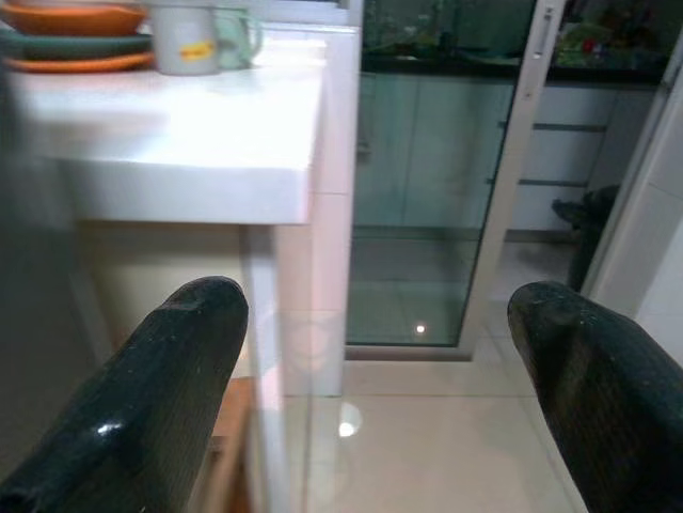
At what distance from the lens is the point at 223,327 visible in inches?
3.40

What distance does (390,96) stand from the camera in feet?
3.069

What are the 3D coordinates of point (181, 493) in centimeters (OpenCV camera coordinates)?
(-2.6, 3.8, 7.0)

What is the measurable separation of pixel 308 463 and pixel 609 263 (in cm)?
86.8

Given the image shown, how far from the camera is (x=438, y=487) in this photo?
2.962ft

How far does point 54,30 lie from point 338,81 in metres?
0.412

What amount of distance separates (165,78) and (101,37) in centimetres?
9.3

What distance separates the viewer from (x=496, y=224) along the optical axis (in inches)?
41.52

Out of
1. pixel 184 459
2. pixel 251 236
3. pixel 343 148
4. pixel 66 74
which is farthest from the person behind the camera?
pixel 343 148

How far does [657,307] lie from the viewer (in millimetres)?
1010

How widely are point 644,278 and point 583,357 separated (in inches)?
43.60

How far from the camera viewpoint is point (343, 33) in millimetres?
714

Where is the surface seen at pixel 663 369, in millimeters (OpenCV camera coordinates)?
(46, 16, 63)

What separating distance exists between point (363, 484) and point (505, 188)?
723 millimetres

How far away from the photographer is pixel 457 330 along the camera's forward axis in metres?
1.237

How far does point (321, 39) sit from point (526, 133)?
50.1 cm

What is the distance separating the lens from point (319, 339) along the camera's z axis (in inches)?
39.86

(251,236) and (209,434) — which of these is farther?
(251,236)

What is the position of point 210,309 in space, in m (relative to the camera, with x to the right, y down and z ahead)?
(-0.025, 0.010, 0.082)

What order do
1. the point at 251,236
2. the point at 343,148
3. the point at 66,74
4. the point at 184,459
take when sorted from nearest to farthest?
the point at 184,459
the point at 251,236
the point at 66,74
the point at 343,148

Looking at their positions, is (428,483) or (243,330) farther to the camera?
(428,483)

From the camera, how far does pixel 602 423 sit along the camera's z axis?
6.8cm

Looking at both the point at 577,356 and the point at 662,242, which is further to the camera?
the point at 662,242
